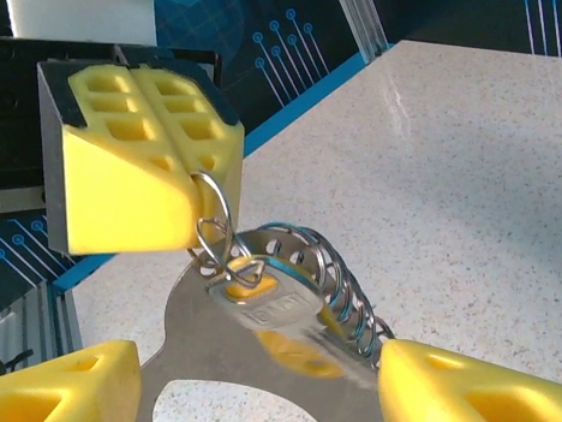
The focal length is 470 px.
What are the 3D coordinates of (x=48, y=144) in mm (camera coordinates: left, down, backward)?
(65, -18, -127)

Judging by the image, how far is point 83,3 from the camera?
0.147 metres

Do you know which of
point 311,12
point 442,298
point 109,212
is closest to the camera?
point 109,212

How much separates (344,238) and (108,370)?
0.473 m

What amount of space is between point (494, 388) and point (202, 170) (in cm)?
7.5

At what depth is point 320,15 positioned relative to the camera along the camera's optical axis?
83.5 centimetres

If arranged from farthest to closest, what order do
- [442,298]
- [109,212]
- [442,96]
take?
1. [442,96]
2. [442,298]
3. [109,212]

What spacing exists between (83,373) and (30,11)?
0.122 meters

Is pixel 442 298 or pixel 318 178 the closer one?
pixel 442 298

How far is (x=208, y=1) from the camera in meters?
0.734

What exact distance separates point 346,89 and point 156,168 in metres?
0.727

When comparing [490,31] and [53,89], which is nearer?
[53,89]

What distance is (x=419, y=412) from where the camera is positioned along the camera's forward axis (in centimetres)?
7.6

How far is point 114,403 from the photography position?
0.081 meters

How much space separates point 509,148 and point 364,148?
0.599ft

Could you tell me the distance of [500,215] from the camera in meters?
0.468

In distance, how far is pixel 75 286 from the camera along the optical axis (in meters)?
0.738

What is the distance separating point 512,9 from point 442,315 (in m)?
0.434

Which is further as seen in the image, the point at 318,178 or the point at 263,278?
the point at 318,178

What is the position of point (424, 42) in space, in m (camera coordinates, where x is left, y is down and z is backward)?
(-0.241, -0.284, -0.793)

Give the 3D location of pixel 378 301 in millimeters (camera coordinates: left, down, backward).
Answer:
(-93, 85, -458)

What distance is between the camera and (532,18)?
60.1 centimetres

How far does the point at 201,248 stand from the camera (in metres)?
0.114
